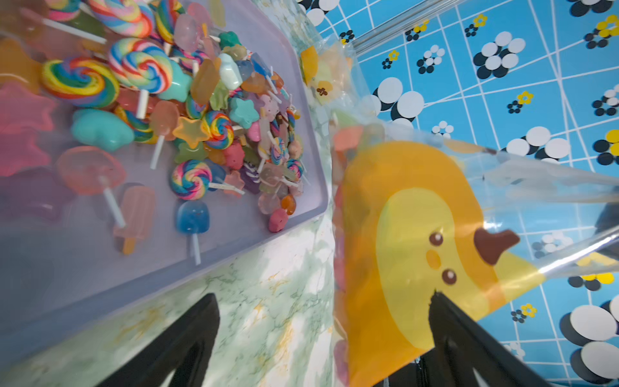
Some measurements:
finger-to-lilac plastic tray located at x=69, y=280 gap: 4.5 inches.
